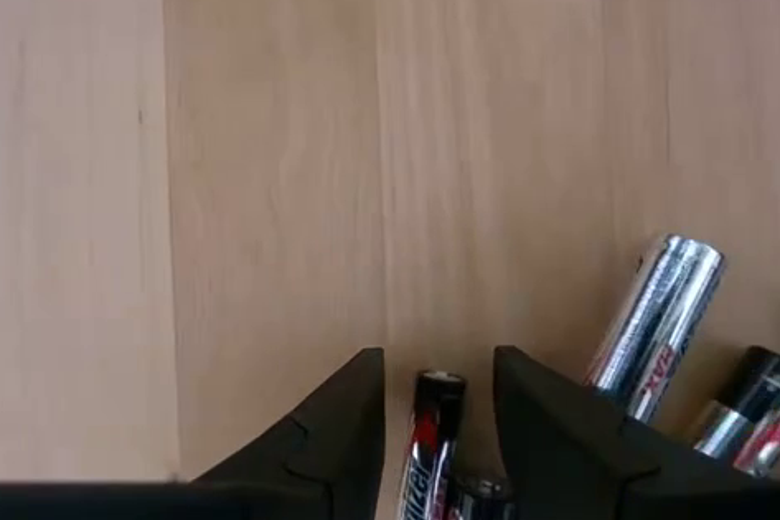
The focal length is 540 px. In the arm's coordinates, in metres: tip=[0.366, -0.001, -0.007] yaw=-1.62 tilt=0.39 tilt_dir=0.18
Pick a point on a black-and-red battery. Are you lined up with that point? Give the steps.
Black-and-red battery: pixel (436, 454)
Spot straight below the gripper: (451, 370)
Offset right in the image: about -0.003 m
Offset up in the image: about -0.015 m
Image right, in the arm's axes = (cos(yaw), sin(yaw)) = (cos(-1.62), sin(-1.62)) = (-0.049, -0.999)
Image up, in the arm's axes = (-sin(yaw), cos(yaw)) = (0.999, -0.049)
Move = offset right * image right + offset up * image up = -0.003 * (-0.049, -0.999) + (-0.015) * (0.999, -0.049) = (-0.015, 0.004) m
Goal = tip + move = (0.366, -0.001) + (-0.015, 0.004) = (0.351, 0.003) m
Length of the move = sqrt((-0.015)^2 + 0.004^2) = 0.016 m
Lined up (within 0.02 m)? 0.016 < 0.02, so yes
